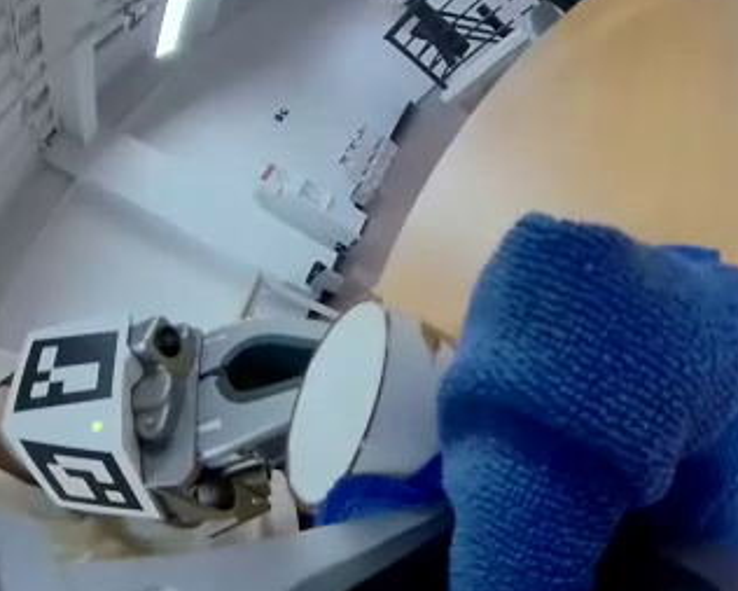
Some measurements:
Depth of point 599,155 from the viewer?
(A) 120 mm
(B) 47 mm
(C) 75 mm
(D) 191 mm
D
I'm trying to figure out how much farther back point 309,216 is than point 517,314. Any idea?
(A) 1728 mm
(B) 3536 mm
B
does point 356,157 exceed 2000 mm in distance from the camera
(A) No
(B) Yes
B
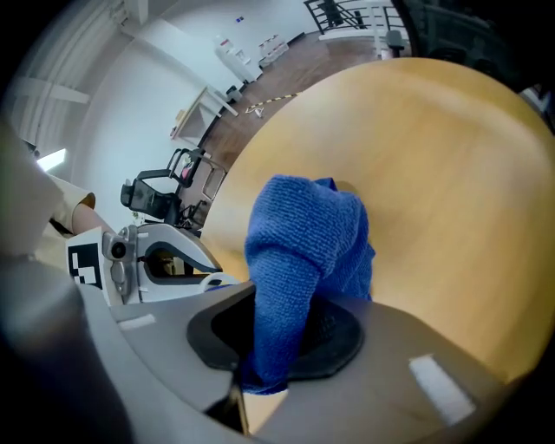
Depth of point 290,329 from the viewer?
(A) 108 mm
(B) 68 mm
B
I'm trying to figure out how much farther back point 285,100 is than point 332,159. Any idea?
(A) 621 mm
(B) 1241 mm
B
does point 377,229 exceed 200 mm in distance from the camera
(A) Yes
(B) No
B
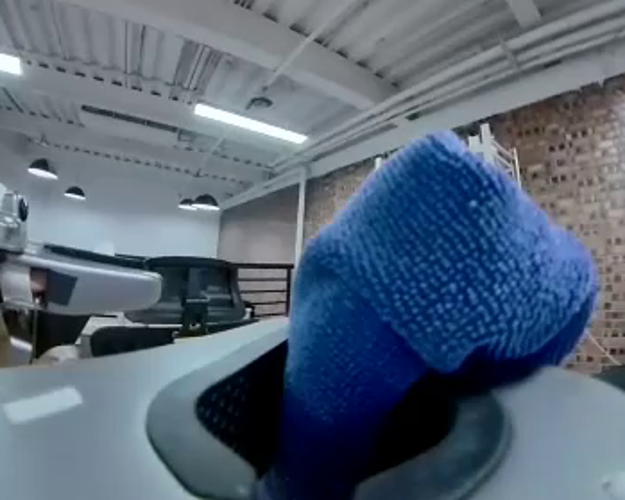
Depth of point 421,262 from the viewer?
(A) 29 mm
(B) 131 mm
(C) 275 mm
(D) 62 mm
D
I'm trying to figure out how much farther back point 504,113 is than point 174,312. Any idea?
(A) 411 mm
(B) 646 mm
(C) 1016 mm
C
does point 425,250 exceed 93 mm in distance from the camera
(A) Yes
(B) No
B
